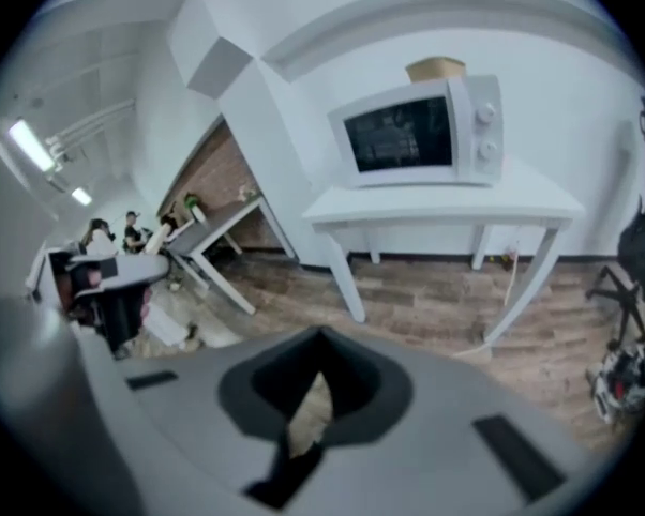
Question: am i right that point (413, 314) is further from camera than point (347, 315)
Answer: No.

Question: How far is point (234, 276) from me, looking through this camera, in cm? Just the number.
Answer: 187.4

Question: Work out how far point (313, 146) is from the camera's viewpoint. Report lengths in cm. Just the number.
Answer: 84.1

